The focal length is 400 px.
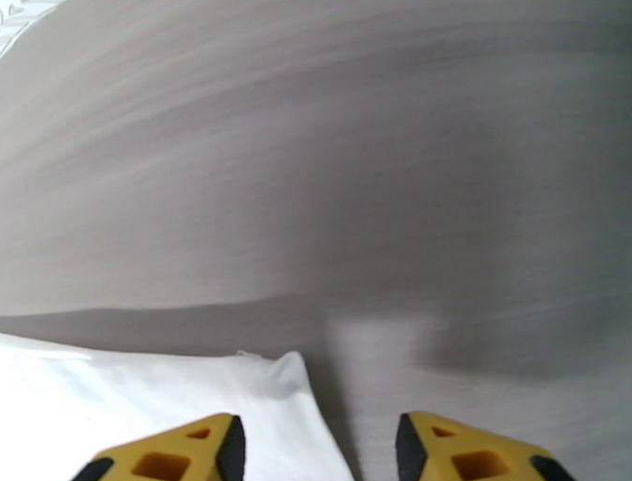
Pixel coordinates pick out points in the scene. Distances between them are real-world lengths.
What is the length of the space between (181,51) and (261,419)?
127 millimetres

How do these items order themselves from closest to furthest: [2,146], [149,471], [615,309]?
[149,471] → [615,309] → [2,146]

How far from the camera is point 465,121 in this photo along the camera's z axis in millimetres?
96

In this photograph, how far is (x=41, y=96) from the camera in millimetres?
142

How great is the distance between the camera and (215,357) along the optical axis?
0.12m

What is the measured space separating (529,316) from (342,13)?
0.10 metres

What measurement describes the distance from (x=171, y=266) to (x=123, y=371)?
2.14 inches

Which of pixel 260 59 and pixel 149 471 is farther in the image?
pixel 260 59

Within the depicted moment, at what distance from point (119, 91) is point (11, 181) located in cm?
9.0

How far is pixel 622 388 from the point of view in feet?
0.29

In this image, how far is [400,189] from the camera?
10.3cm

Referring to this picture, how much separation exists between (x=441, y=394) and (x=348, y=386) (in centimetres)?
2.8

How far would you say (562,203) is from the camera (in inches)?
3.58

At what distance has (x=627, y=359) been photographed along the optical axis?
0.287 ft

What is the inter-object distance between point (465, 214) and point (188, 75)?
96 mm

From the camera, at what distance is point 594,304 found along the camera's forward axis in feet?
0.30

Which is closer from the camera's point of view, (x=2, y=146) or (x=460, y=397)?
(x=460, y=397)

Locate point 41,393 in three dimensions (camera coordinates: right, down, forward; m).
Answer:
(-0.152, 0.084, 0.164)

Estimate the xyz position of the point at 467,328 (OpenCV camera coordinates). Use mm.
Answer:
(41, 24, 102)

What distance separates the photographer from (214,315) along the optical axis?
0.404 feet

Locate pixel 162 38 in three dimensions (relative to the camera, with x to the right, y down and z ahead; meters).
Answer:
(-0.055, -0.071, 0.120)

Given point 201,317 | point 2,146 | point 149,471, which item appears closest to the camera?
point 149,471

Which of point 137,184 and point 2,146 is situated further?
point 2,146
